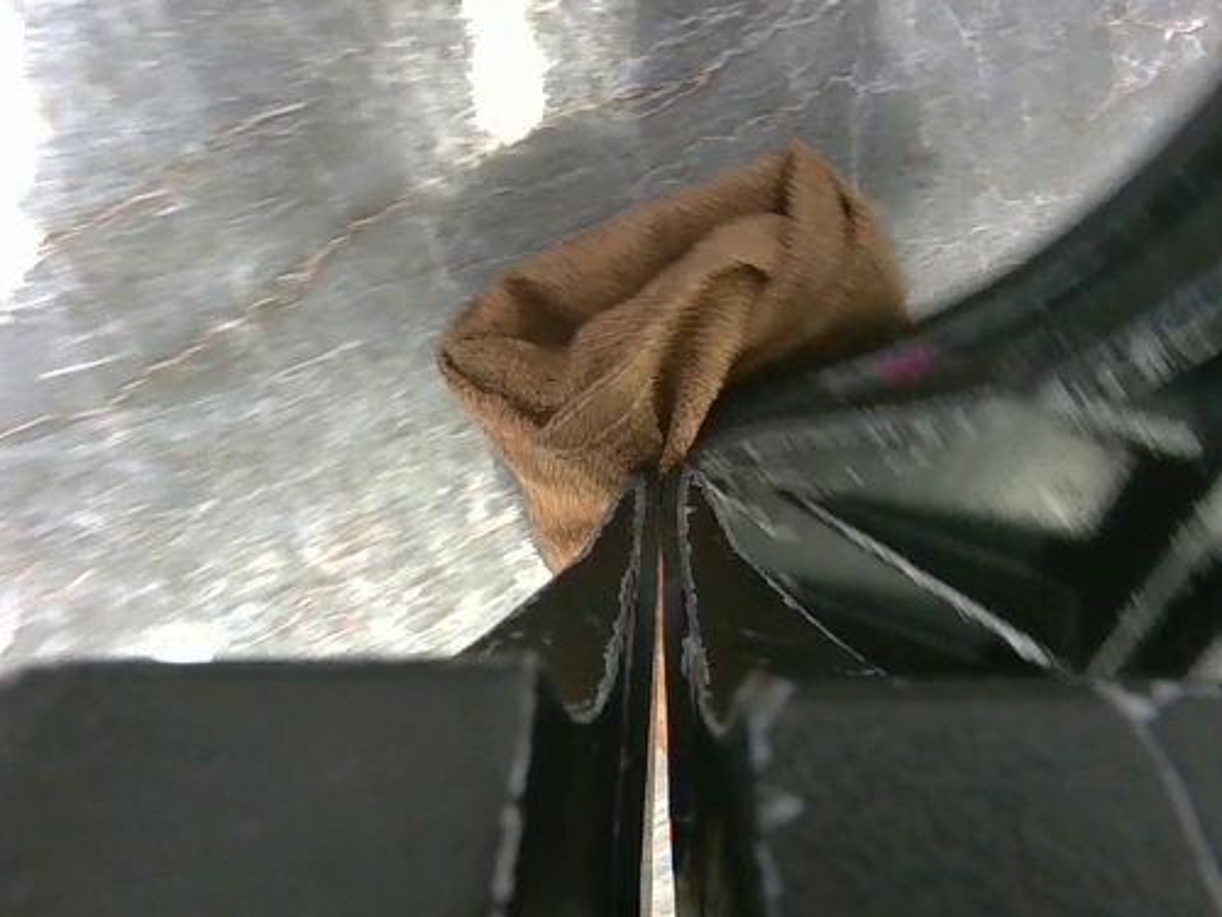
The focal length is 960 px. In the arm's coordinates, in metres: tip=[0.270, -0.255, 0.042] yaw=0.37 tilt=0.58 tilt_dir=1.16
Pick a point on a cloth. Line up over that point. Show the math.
Cloth: at (592, 358)
Spot straight below the gripper: (585, 396)
Gap right in the image ≈ -0.007 m
Gap up in the image ≈ 0.020 m
Image right, in the arm's axes = (cos(yaw), sin(yaw)) = (cos(0.37), sin(0.37)) = (0.932, 0.362)
Image up, in the arm's axes = (-sin(yaw), cos(yaw)) = (-0.362, 0.932)
Move = gap right × image right + gap up × image up = -0.007 × (0.932, 0.362) + 0.020 × (-0.362, 0.932) = (-0.014, 0.016) m
Target = tip + move = (0.270, -0.255) + (-0.014, 0.016) = (0.256, -0.239) m
Length of the move = √((-0.014)² + 0.016²) = 0.021 m
Lined up to begin with (within 0.02 m)? 0.021 ≥ 0.02, so no
